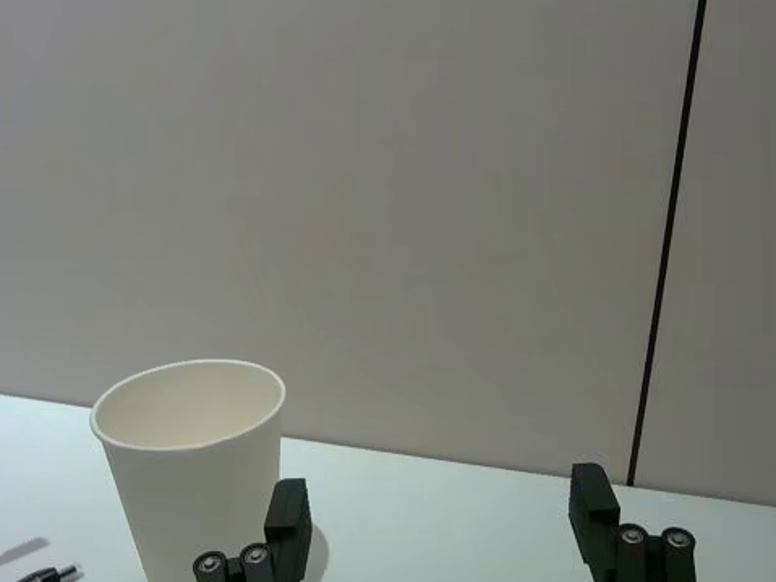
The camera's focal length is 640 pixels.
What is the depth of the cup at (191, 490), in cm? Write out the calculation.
Physical span ≈ 7.5 cm
Edge pixels: (125, 515), (278, 458)
Span in pixels = √((278 - 125)² + (515 - 458)²) = 163 px
Distance from the camera = focal length × physical span / span in pixels = 640 × 7.5 / 163 = 29.4 cm
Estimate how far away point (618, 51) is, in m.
0.342
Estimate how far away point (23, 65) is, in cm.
42.7
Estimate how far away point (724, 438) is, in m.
0.407
